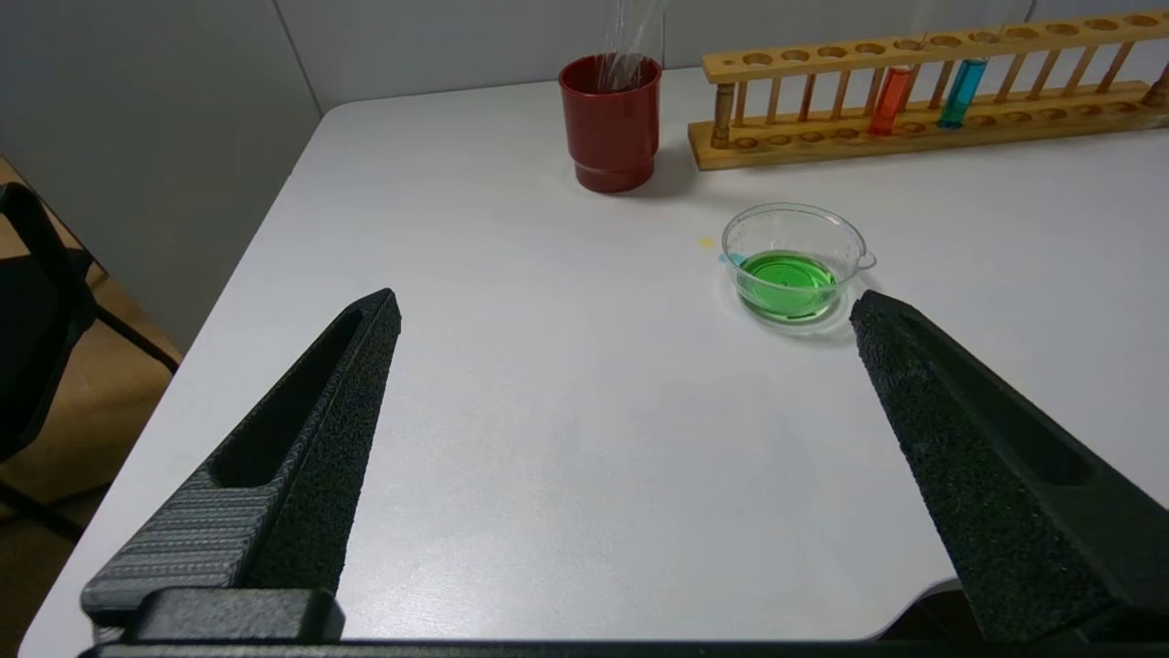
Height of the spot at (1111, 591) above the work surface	0.216 metres.
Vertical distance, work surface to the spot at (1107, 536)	0.215 metres.
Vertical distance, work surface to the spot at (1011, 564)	0.204 metres.
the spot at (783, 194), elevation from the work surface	0.000 metres.
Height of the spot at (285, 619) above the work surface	0.224 metres.
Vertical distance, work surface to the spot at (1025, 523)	0.210 metres.
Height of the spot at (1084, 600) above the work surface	0.213 metres.
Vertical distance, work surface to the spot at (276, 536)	0.218 metres.
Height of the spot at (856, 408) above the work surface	0.000 metres.
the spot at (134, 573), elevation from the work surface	0.224 metres.
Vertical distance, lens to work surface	0.286 metres.
